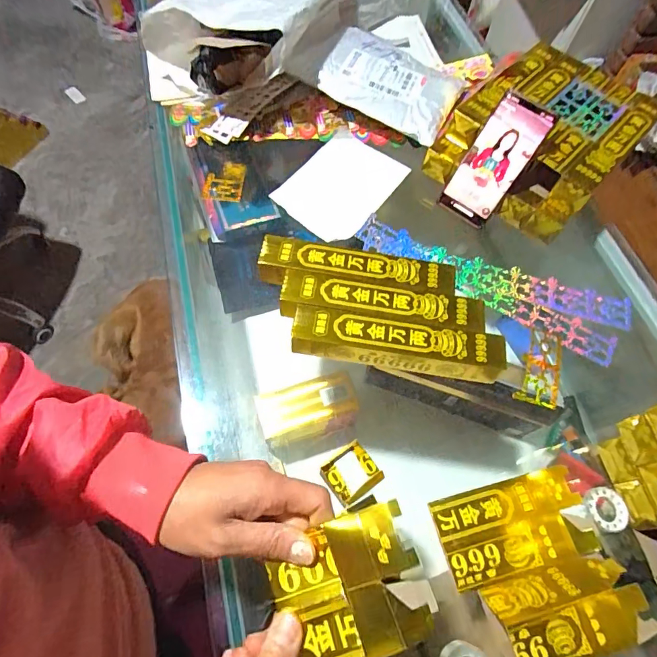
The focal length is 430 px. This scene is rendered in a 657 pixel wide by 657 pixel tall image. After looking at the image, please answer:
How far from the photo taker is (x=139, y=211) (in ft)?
5.629

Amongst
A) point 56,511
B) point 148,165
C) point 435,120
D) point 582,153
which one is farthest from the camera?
point 148,165

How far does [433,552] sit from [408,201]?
53.1cm

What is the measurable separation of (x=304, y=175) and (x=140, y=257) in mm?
1193

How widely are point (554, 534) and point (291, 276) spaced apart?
38.2cm

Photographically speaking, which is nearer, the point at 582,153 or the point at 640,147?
the point at 582,153

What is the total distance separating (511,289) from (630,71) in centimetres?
119.1

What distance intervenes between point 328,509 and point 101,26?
100.15 inches

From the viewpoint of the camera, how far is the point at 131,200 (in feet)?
5.765

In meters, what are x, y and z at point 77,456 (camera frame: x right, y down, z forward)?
(-0.156, 0.079, 0.264)

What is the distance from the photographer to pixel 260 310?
76.7 cm

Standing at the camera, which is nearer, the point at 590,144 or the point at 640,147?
the point at 590,144

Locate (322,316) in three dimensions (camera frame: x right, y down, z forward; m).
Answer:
(-0.006, -0.013, 0.472)

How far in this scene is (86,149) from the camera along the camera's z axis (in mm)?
1875

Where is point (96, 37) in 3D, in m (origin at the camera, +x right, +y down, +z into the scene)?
(-1.074, -1.348, 1.974)

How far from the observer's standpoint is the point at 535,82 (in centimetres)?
57.3

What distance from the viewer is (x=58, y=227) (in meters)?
1.629

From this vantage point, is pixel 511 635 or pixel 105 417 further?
pixel 511 635

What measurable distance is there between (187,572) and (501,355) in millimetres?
461

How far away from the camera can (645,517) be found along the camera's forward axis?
40.9 centimetres

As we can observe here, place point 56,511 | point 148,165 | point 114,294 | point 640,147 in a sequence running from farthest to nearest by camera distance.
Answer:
1. point 148,165
2. point 114,294
3. point 640,147
4. point 56,511

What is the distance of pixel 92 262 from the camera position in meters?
1.571

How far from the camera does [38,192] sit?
170.4 cm
